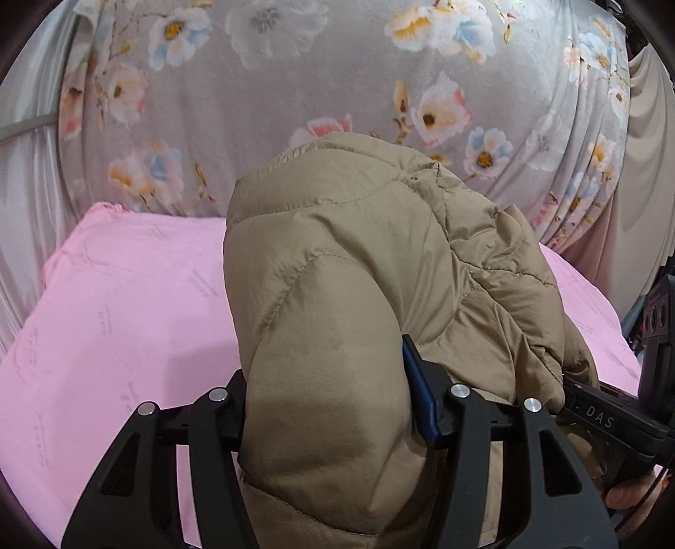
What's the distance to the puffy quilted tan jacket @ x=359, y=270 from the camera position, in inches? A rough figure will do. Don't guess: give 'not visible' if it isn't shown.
4

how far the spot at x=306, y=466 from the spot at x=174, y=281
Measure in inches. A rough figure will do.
20

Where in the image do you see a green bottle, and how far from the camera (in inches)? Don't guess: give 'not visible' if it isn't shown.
not visible

